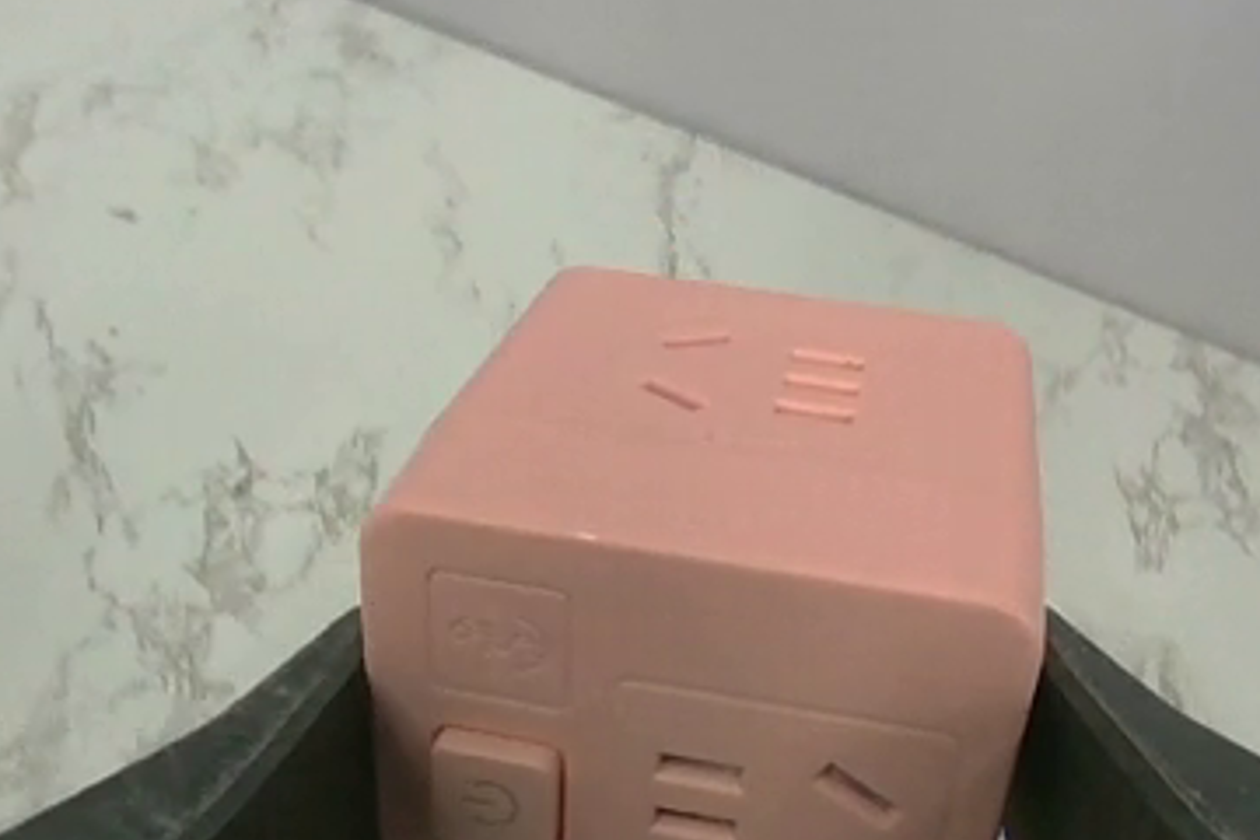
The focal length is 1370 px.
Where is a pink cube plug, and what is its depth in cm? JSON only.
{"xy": [708, 659], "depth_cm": 11.6}
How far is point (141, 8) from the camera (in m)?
0.64
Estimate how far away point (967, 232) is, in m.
0.65
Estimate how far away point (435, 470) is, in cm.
12.1
